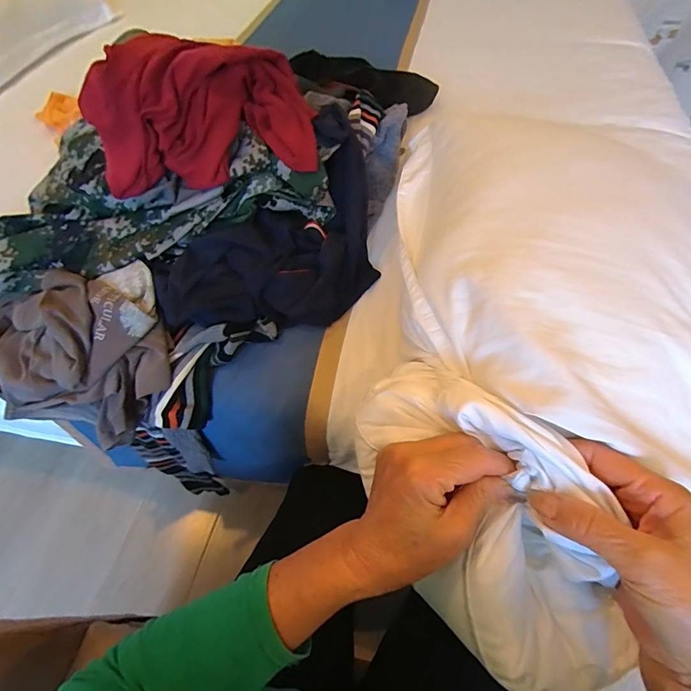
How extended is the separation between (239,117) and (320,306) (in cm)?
25.8

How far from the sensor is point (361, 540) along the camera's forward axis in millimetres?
267

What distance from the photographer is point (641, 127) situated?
2.464 feet

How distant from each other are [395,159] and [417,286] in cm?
39.0

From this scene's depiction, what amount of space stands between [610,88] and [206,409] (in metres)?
1.012

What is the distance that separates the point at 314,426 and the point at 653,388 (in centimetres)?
34.9

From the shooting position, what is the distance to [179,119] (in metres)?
0.480

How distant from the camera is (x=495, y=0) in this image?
108.9 centimetres

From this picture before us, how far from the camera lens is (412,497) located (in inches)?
9.75

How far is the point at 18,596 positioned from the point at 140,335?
839 mm

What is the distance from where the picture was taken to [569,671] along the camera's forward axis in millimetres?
262

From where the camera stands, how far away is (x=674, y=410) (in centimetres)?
27.7

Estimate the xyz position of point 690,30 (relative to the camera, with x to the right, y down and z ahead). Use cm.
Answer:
(126.1, -114.9, 143.1)

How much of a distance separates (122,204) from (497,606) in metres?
0.631

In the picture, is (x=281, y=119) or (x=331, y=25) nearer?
(x=281, y=119)

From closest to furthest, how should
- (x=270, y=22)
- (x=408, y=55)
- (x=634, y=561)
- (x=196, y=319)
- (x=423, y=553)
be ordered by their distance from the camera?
1. (x=634, y=561)
2. (x=423, y=553)
3. (x=196, y=319)
4. (x=408, y=55)
5. (x=270, y=22)

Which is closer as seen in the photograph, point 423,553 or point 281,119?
point 423,553

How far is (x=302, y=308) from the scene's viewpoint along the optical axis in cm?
52.4

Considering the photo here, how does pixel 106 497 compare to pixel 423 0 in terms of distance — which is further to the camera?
pixel 423 0

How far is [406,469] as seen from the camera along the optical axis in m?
0.257

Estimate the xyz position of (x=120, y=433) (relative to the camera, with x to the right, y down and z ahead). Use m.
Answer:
(-0.285, 0.112, 0.495)

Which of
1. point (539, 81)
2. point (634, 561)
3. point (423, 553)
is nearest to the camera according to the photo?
point (634, 561)

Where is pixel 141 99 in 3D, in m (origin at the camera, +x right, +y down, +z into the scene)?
(-0.240, -0.289, 0.461)
